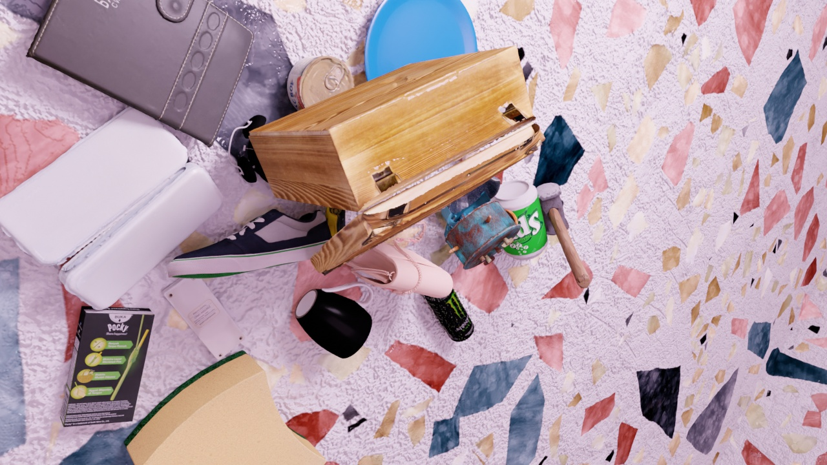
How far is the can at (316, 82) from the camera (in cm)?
82.4
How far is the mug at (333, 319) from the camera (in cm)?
91.4
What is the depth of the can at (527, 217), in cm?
112.5
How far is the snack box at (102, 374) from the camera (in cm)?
74.9
